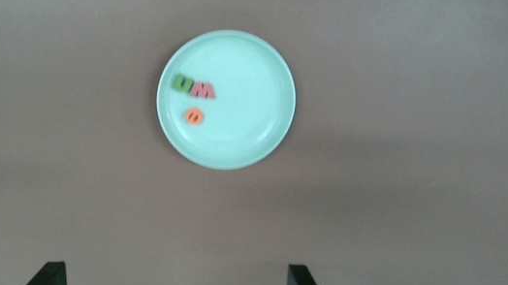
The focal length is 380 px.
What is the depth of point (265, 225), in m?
0.612
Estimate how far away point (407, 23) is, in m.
0.537
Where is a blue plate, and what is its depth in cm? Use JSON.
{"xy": [227, 76], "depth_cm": 54.7}
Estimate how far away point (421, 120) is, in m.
0.572
